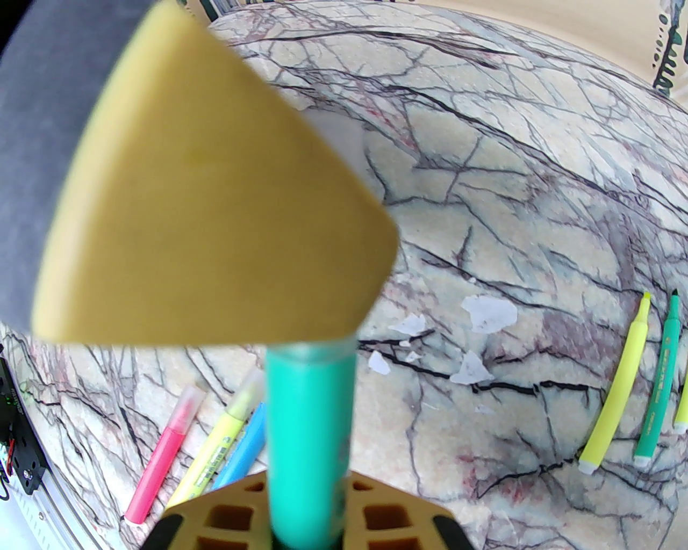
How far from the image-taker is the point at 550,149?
8.80 inches

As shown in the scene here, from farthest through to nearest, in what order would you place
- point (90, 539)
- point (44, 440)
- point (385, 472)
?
1. point (44, 440)
2. point (90, 539)
3. point (385, 472)

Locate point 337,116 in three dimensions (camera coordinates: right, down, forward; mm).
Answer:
(25, -146, 302)

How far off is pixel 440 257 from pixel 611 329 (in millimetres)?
132

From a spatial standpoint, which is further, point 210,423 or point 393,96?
point 393,96

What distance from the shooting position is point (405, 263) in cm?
22.8

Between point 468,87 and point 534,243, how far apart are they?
0.17m

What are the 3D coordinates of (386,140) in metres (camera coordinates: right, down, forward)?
(0.062, -0.112, 0.274)

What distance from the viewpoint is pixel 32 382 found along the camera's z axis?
0.31m

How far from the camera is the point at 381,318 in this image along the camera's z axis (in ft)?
0.72

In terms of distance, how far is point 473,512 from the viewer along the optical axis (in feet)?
0.50

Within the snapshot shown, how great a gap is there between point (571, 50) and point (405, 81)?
231 mm

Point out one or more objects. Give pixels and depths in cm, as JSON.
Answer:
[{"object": "green pen", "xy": [312, 408], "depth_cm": 4.8}]

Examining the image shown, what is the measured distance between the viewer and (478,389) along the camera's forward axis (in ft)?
0.60

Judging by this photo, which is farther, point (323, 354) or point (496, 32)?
point (496, 32)

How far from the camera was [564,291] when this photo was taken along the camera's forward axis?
0.605 ft

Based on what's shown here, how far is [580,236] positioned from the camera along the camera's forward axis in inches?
7.56

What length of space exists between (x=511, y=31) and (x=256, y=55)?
0.33 meters
